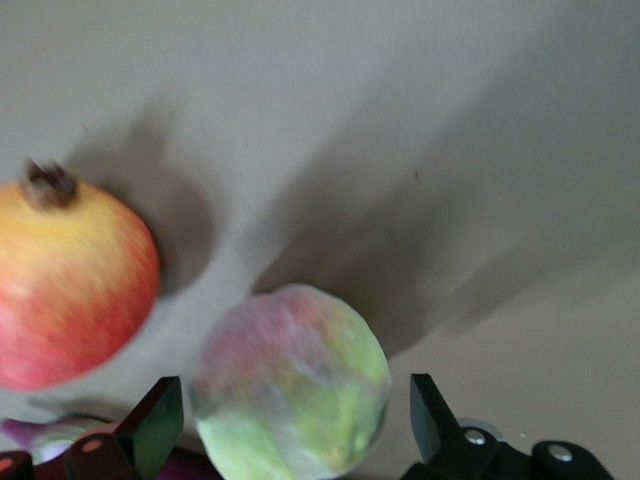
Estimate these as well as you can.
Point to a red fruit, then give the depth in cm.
(x=70, y=285), 12.2 centimeters
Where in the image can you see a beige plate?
I can't find the beige plate in this picture.
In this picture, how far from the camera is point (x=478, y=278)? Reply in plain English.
Seen from the camera, point (x=478, y=278) lies at a depth of 16.7 centimeters.
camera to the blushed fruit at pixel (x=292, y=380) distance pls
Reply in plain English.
In camera coordinates, the blushed fruit at pixel (x=292, y=380) has a depth of 12.8 centimeters.
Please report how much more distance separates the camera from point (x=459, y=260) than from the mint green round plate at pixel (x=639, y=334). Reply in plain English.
I can't spot any mint green round plate.
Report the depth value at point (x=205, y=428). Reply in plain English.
Point (x=205, y=428) sits 13.3 centimeters from the camera.
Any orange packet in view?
Nope.
